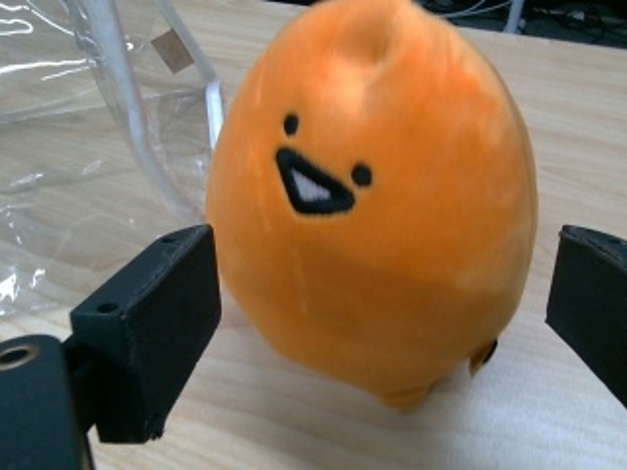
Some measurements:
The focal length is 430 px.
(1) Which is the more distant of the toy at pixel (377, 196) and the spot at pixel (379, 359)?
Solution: The spot at pixel (379, 359) is deeper.
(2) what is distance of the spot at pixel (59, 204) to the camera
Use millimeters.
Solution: It's 288 millimeters away.
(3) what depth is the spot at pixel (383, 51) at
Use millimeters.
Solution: Roughly 102 millimeters from the viewpoint.
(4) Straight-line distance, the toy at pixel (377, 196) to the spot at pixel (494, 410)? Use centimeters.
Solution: About 12.4 centimeters.
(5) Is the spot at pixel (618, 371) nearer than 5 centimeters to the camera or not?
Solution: no
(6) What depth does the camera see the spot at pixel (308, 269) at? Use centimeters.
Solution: About 12.3 centimeters from the camera.
